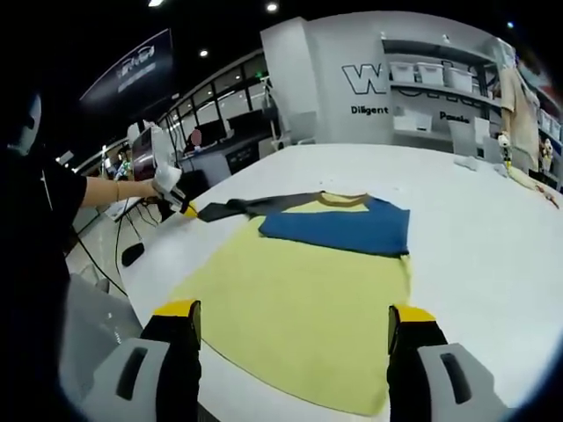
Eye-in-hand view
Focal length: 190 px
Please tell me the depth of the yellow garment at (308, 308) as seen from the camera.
0.229 m

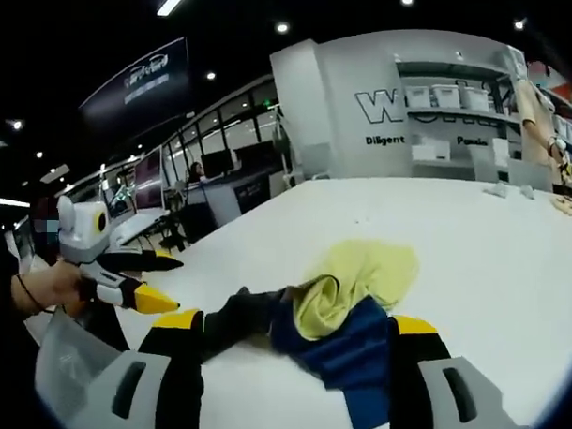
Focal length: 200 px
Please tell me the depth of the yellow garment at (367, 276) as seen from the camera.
0.279 m

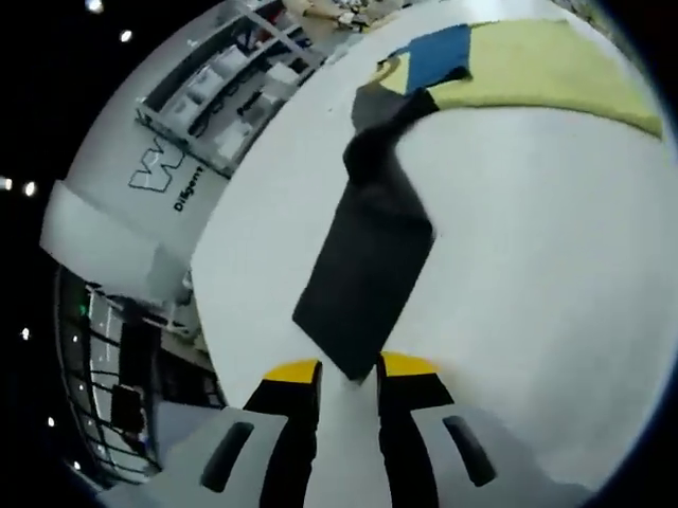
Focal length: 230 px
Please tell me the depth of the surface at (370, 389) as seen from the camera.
0.118 m

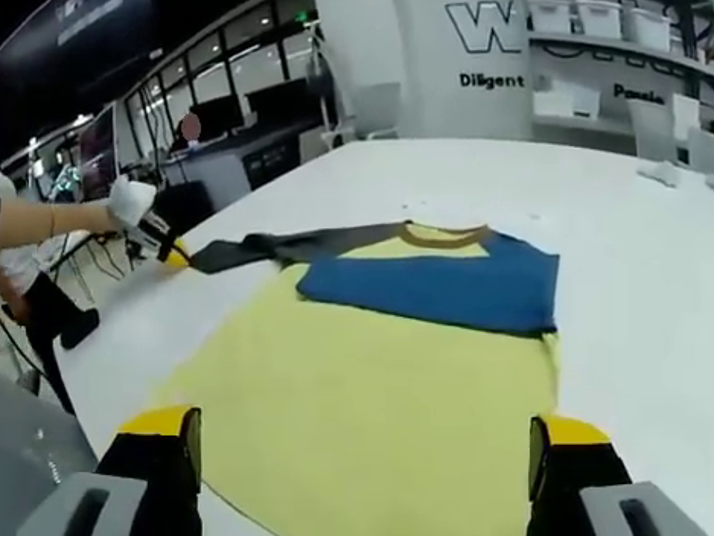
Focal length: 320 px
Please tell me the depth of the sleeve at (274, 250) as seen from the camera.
0.474 m

